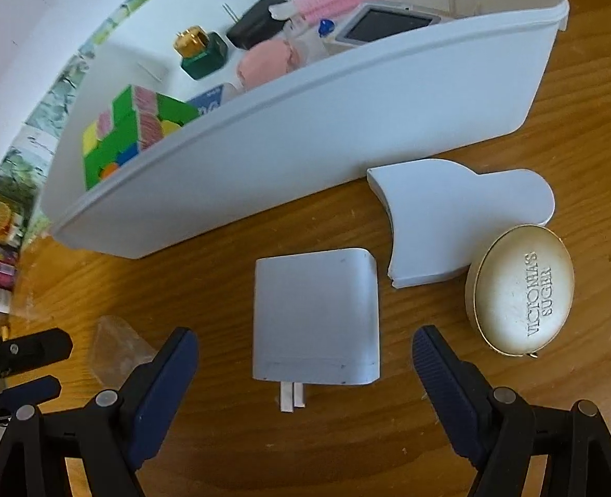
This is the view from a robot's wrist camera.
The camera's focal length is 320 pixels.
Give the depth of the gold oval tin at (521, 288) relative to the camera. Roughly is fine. The depth is 9 cm.
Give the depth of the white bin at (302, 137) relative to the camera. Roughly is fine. The depth is 12 cm.
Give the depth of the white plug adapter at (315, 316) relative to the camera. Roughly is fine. The depth is 12 cm.
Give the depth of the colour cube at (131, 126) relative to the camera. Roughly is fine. The depth is 13 cm.
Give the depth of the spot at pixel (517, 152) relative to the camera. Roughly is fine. The depth is 13 cm.
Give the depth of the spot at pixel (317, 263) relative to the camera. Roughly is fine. The depth is 13 cm.
